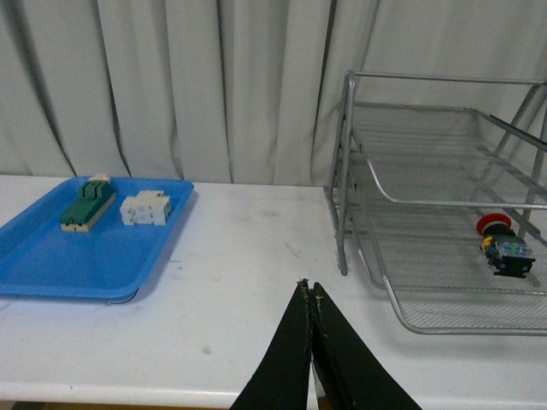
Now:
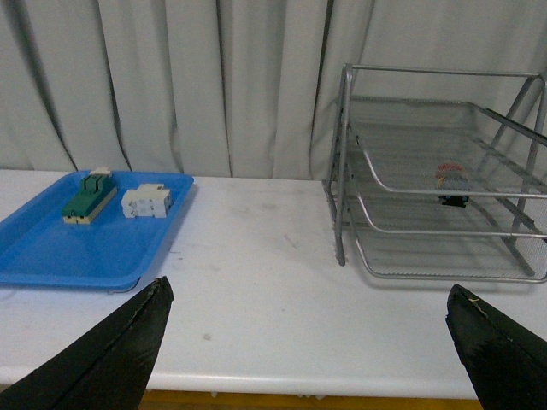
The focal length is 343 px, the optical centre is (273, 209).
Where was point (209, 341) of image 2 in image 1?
[209, 354]
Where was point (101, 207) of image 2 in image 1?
[99, 214]
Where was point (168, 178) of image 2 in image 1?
[168, 185]
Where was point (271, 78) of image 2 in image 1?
[272, 84]
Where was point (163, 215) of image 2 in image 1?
[163, 223]
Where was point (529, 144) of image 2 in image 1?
[535, 153]
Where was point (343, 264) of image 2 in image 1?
[345, 274]
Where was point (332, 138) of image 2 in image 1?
[334, 145]
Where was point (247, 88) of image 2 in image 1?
[248, 94]
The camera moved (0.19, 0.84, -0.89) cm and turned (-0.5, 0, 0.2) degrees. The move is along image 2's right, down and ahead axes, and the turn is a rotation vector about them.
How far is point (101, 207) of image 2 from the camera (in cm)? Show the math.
In image 1: (99, 214)
Lens distortion: small
With the camera's turn undone = (99, 214) rotated by (0.5, 0, -0.2) degrees = (99, 212)
Shift in y = 212 - 207 = 5 px, too small to triangulate
Depth by eye ≈ 61.7 cm
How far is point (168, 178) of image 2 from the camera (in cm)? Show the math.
In image 1: (168, 185)
Lens distortion: small
With the camera's turn undone = (168, 185) rotated by (0.5, 0, -0.2) degrees = (168, 182)
Shift in y = 182 - 178 = 4 px, too small to triangulate
Depth by eye ≈ 69.0 cm
